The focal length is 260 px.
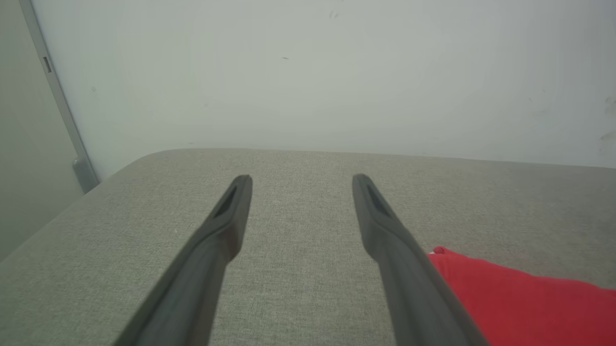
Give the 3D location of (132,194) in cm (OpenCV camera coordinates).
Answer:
(-26.2, 3.1, 38.1)

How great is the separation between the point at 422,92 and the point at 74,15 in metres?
0.856

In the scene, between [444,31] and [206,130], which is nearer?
[444,31]

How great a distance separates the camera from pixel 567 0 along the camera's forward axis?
1.595 ft

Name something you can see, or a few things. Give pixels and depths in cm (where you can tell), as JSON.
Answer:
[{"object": "garment", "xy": [531, 313]}, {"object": "grey vertical strip", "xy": [58, 94], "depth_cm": 66.5}]

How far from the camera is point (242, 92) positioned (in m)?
0.639

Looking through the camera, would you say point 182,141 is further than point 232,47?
Yes

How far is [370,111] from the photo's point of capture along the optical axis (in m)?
0.634

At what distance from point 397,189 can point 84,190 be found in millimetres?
920

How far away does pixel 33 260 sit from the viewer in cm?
27.4

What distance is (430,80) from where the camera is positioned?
0.588 meters

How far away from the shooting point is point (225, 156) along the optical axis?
19.54 inches

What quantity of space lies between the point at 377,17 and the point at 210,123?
1.602 feet

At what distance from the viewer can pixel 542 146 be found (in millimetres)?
646

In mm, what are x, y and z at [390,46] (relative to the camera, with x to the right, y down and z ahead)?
(186, -286, 558)

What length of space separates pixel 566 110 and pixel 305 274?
77.6cm

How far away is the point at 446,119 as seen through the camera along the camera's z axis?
632mm

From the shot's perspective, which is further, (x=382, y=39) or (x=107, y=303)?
(x=382, y=39)
